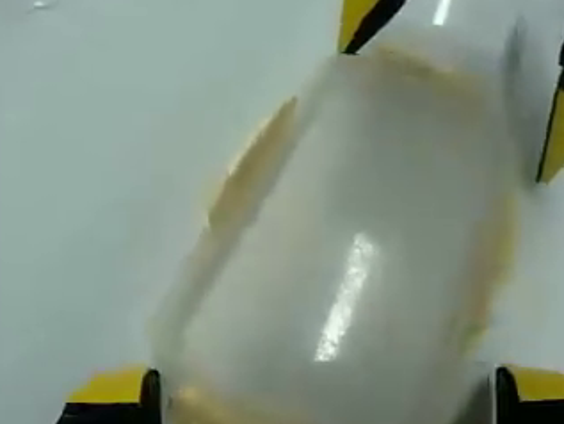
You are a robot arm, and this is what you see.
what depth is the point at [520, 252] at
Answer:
About 14.0 centimetres.
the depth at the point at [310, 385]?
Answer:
Around 12.6 centimetres.
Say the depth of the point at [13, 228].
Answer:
I'd say 16.6 centimetres.
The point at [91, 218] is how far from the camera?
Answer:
It's about 16.4 centimetres away.
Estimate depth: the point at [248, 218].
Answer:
It's about 15.8 centimetres away.
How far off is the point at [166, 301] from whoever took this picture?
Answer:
It's about 14.4 centimetres away.
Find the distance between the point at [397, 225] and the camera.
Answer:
Close to 15.1 centimetres.
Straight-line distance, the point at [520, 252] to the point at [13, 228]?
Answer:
25.0 centimetres or so.
